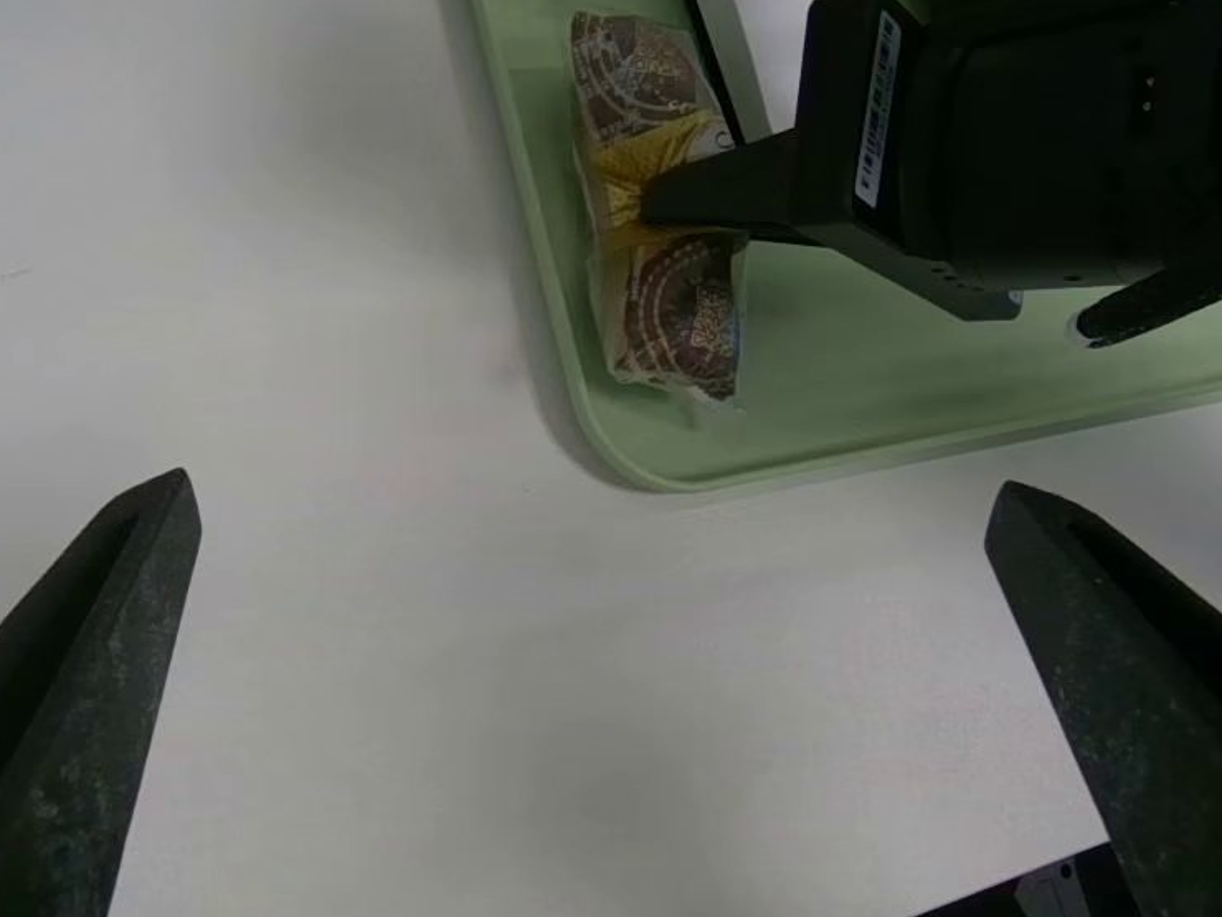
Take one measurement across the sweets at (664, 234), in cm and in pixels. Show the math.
Actual size ~ 11.5 cm
Endpoints: (641, 14), (681, 392)
Size in the image = sqrt((681 - 641)**2 + (392 - 14)**2) = 380 px
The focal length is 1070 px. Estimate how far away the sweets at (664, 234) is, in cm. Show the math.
Distance = focal length * actual size / size in the image = 1070 * 11.5 / 380 = 32.4 cm
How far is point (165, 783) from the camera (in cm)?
27.0
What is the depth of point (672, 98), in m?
0.311
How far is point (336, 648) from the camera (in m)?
0.289
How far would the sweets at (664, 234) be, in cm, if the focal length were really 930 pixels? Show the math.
Distance = focal length * actual size / size in the image = 930 * 11.5 / 380 = 28.1 cm
